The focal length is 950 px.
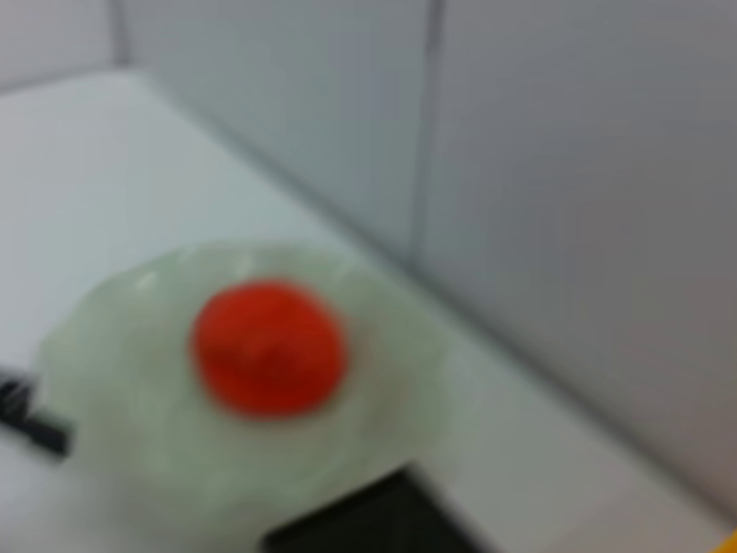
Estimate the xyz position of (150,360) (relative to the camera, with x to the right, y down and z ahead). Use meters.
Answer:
(-0.129, 0.049, 0.558)

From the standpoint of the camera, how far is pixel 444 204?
0.607 m

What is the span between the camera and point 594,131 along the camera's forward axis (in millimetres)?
487

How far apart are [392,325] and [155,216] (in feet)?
0.799

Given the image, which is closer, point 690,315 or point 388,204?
point 690,315

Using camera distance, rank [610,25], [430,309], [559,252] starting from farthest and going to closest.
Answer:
1. [430,309]
2. [559,252]
3. [610,25]

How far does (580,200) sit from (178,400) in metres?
0.252

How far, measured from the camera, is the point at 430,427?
1.740ft

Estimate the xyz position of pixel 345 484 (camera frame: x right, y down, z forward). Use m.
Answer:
(-0.012, 0.111, 0.505)

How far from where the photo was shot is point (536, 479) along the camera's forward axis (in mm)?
520

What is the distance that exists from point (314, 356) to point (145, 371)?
10.9cm

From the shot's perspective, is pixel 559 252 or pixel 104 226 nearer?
pixel 559 252

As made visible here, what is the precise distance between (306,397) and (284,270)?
9.4 cm

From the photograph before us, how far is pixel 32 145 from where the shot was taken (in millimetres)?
780

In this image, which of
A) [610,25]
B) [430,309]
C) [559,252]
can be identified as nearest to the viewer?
[610,25]

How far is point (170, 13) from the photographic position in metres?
0.799

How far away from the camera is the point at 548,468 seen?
0.527 meters

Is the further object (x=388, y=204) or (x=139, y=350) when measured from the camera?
(x=388, y=204)

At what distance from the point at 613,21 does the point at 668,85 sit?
4.1 cm

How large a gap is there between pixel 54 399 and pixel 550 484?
0.874ft

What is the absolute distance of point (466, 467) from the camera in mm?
525

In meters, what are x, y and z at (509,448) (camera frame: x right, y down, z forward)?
(0.079, 0.097, 0.538)

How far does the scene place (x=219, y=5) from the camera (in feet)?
2.402
